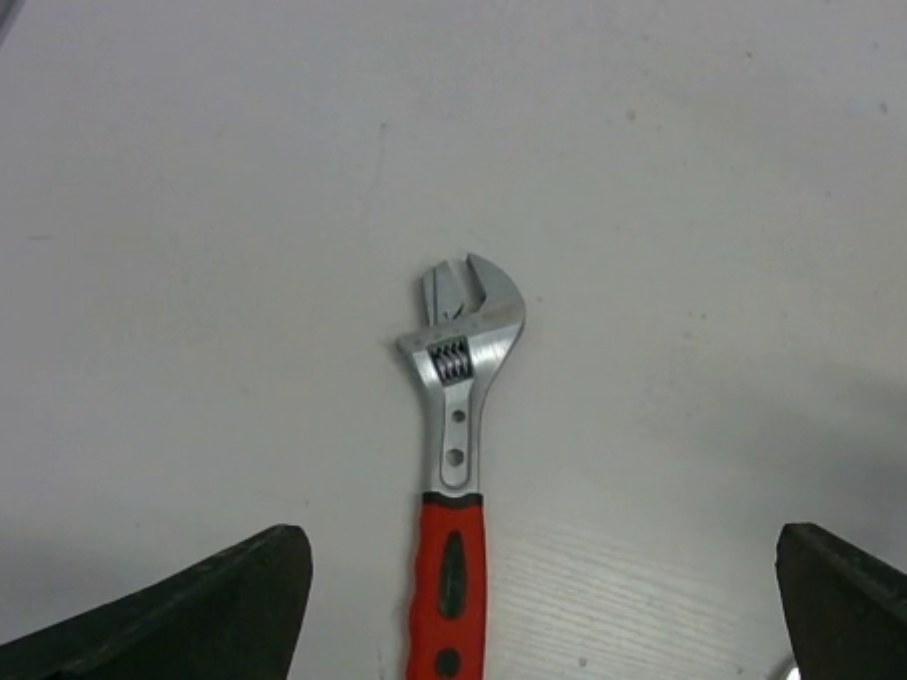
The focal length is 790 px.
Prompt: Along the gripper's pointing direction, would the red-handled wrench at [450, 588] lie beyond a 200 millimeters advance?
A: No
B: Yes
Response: A

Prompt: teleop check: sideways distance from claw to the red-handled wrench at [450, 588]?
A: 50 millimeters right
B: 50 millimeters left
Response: B

